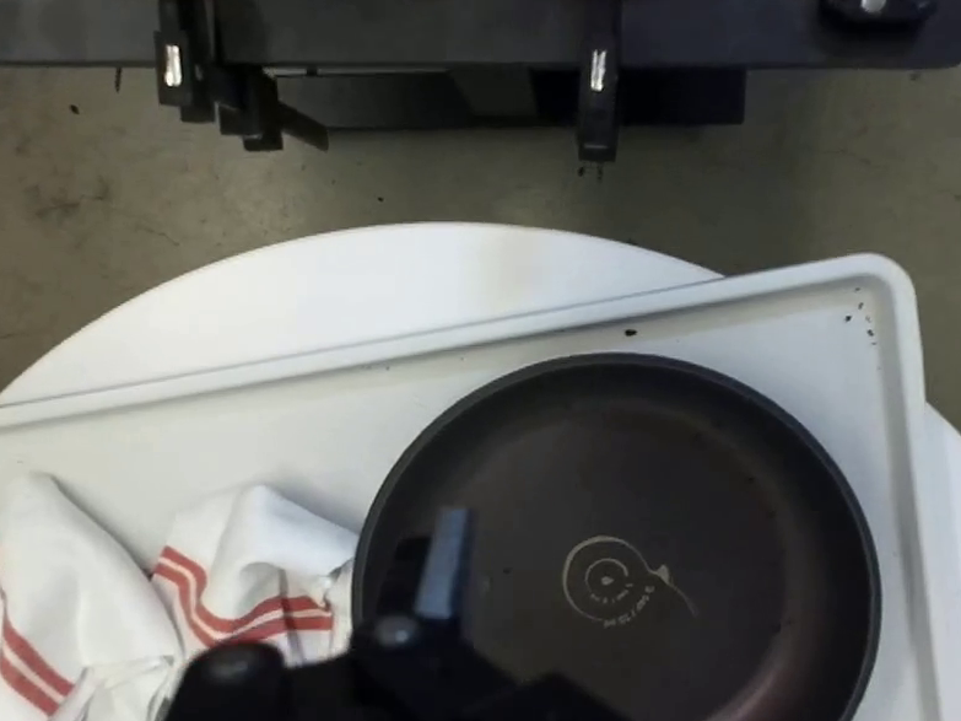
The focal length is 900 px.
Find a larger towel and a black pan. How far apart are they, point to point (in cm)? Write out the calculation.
Larger towel: pixel (48, 588), depth ~ 56.7 cm
Black pan: pixel (600, 467), depth ~ 57.2 cm
Offset across the image ~ 35.6 cm
Depth offset = 57.2 - 56.7 = 0.5 cm
Straight-line distance = sqrt(offset across the image**2 + depth offset**2) = sqrt(35.6**2 + 0.5**2) = 35.6 cm
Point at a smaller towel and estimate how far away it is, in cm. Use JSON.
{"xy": [257, 542], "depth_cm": 51.5}
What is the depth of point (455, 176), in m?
1.304
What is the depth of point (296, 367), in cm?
54.3
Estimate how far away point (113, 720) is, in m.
0.591
